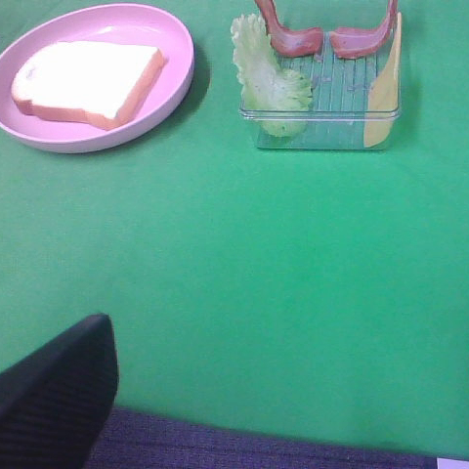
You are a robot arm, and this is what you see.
How far forward along the gripper's axis does the bread slice located at <91, 82> sit relative to the gripper's fingertips in mm? Leave out the unit.
384

To aim at the bread slice located at <91, 82>, where should the TCP go, across and up or down in mm? Leave out the unit. Use signs: + is right and down.
(-182, -25)

